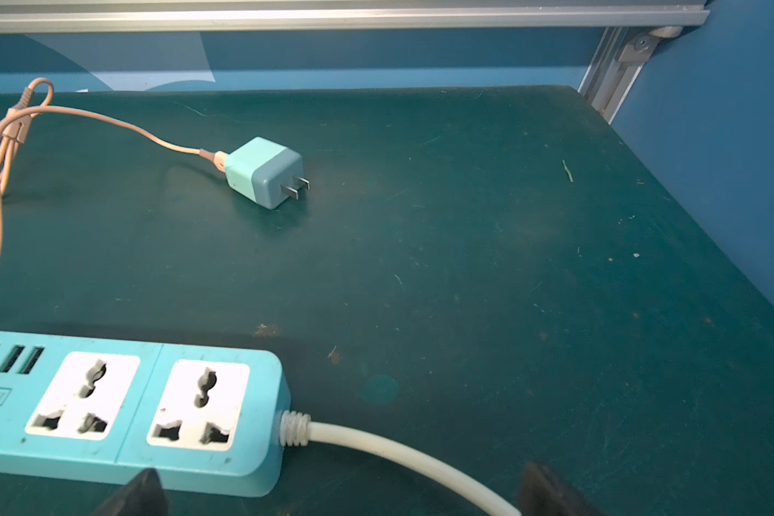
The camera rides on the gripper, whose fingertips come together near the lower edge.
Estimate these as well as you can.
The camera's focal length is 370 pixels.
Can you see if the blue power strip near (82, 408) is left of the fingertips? yes
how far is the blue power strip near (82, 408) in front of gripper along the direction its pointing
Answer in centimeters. ~5.1 cm
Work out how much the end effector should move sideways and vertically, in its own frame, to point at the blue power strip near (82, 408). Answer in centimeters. left by 10.6 cm; down by 2.3 cm
